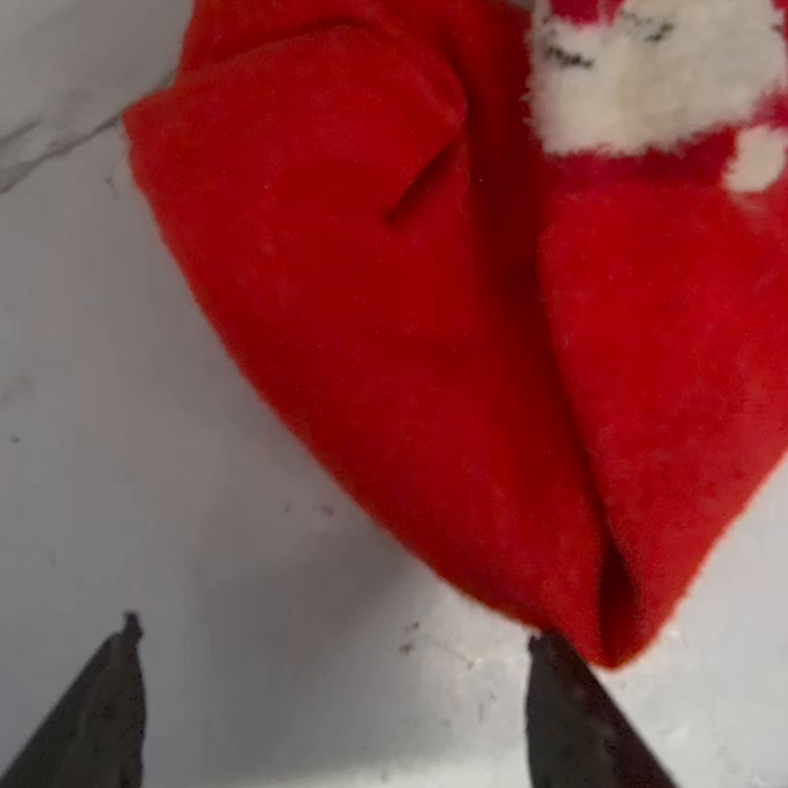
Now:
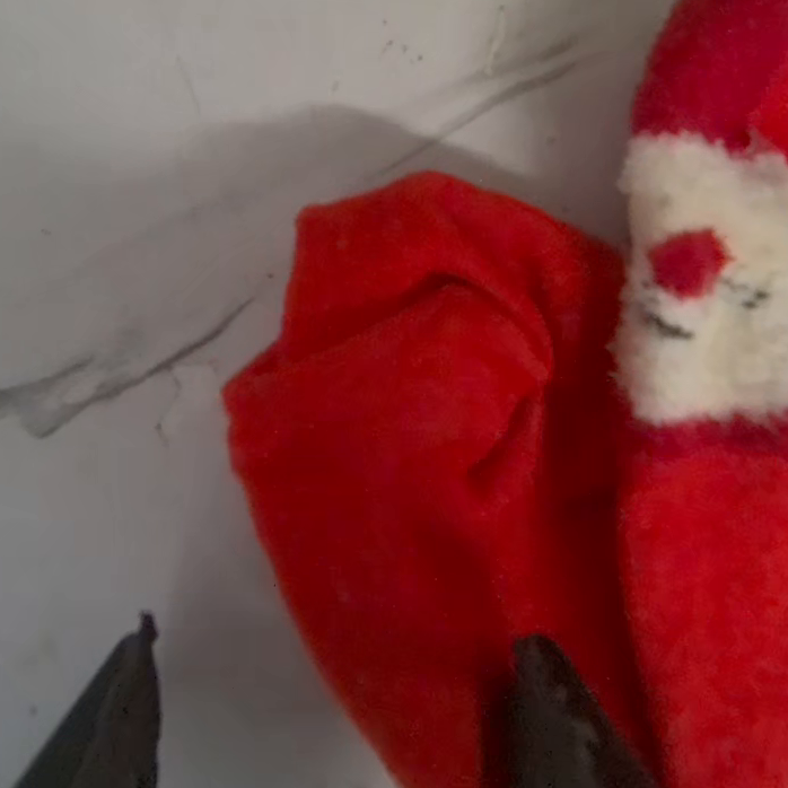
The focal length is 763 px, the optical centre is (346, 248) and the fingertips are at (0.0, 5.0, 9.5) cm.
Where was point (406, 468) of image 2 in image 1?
[317, 204]
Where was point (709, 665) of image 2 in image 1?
[637, 388]
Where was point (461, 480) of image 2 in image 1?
[376, 220]
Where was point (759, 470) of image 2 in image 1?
[672, 198]
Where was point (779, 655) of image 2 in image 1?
[708, 380]
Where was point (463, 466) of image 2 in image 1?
[378, 207]
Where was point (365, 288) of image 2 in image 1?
[268, 39]
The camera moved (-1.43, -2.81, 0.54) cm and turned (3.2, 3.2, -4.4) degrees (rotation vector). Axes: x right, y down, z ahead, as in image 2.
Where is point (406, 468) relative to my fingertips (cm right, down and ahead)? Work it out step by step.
Match in image 1: (317, 204)
Lens distortion: small
Without the rotation = (317, 204) rotated by (-3.2, -3.2, 4.4) degrees = (276, 243)
Disparity in y = 243 - 468 = -225 px
Pixels from centre = 243 - 248 = -5 px
Depth = (focal length * move down - pixels from centre * move ahead) / disparity = (763 * (-2.81) - (-5) * 0.54) / (-225) = (-2144.03 - (-2.7)) / (-225) = -2141.33 / (-225) = 9.5 cm
Right of the camera = (x - centre x) * depth / focal length = (406 - 346) * 9.5 / 763 = 0.7 cm
Down from the camera = (y - centre y) * depth / focal length = (468 - 248) * 9.5 / 763 = 2.7 cm
Offset = (right, down, depth) - fingertips = (0.7, 2.7, 9.5) - (0.0, 5.0, 9.5) = (0.7, -2.3, 0.0) cm
If I closed now, would that point be between the fingertips? no
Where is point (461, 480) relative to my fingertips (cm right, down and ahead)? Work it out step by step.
Match in image 1: (376, 220)
Lens distortion: small
Without the rotation = (376, 220) rotated by (-3.2, -3.2, 4.4) degrees = (334, 263)
Disparity in y = 263 - 480 = -217 px
Pixels from centre = 263 - 248 = 15 px
Depth = (focal length * move down - pixels from centre * move ahead) / disparity = (763 * (-2.81) - 15 * 0.54) / (-217) = (-2144.03 - 8.1) / (-217) = -2152.13 / (-217) = 9.9 cm
Right of the camera ~ 1.5 cm
Down from the camera ~ 2.8 cm
Offset = (right, down, depth) - fingertips = (1.5, 2.8, 9.9) - (0.0, 5.0, 9.5) = (1.5, -2.2, 0.4) cm
If I closed now, would that point be between the fingertips? maybe
